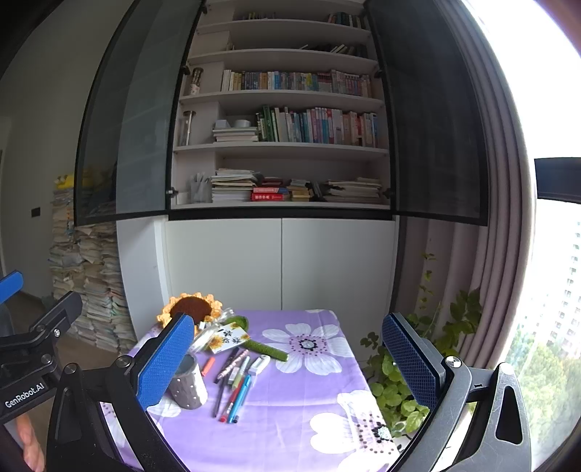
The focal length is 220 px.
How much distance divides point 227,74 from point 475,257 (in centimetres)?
135.3

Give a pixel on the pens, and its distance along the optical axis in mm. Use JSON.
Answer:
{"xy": [234, 396], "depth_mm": 358}

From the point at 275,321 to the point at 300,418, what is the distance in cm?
38.6

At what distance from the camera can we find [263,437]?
272 mm

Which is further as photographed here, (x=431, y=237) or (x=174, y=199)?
(x=174, y=199)

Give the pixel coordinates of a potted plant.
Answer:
(399, 381)

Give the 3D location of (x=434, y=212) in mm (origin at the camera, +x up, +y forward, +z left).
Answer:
(132, 685, -533)

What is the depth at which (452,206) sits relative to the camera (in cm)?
58.4

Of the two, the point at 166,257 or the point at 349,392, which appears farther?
the point at 166,257

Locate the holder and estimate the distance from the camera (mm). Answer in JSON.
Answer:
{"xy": [187, 382], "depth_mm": 301}

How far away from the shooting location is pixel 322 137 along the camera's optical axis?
3.290 ft

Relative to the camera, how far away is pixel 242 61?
852mm

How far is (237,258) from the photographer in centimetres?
93.2

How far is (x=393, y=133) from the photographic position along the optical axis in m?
0.874

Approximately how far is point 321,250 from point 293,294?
230mm

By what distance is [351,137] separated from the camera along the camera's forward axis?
1012mm

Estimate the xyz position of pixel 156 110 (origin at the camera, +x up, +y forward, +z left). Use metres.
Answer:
(0.579, 0.684, 0.554)

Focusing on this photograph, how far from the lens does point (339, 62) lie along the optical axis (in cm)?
86.5

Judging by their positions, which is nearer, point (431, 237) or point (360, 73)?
point (431, 237)

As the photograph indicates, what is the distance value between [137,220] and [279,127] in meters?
0.789
